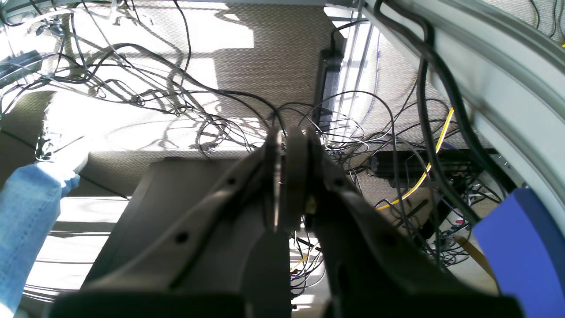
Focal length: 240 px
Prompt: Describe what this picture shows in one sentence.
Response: A black gripper reaches down over a grey surface strewn with tangled dark cables and one yellow cable, with patches of bright light, a light-blue item at the left and a blue object at the right.

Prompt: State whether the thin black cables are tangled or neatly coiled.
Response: Tangled

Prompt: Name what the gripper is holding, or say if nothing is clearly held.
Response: Nothing clearly held

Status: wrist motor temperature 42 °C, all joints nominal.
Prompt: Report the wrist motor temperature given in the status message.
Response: 42 °C

Prompt: Point column 524, row 256 is how far from the camera?
Response: 127 mm

Prompt: Looking at this photo, what's the depth of the cabled floor at pixel column 246, row 66?
Response: 615 mm

Prompt: How much greater is the camera distance to point column 329, row 108 than to point column 514, row 229?
Response: 506 mm

Prompt: Need depth of point column 27, row 191 from the camera.
Response: 596 mm

